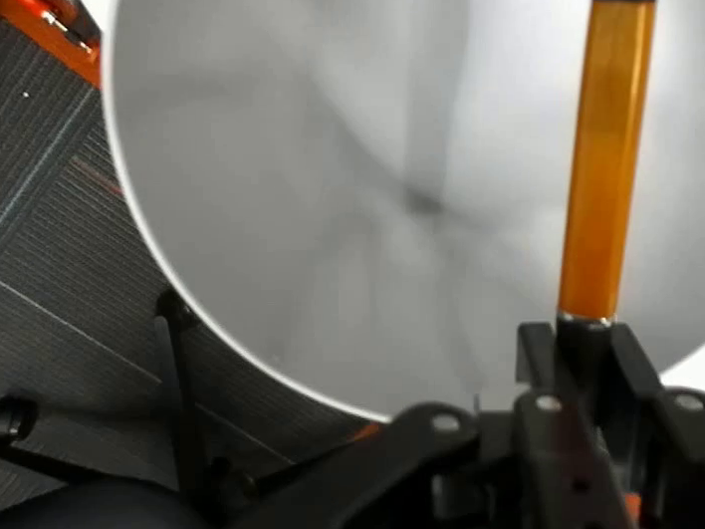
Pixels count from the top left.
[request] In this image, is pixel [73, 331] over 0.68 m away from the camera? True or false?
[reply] True
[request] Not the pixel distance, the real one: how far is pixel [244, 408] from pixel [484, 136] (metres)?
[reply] ~1.040 m
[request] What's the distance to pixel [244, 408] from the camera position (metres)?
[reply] ~1.206 m
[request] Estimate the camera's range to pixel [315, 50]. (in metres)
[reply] ~0.208 m
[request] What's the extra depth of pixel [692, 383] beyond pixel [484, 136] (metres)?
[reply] ~0.054 m
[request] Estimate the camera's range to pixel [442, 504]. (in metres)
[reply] ~0.117 m
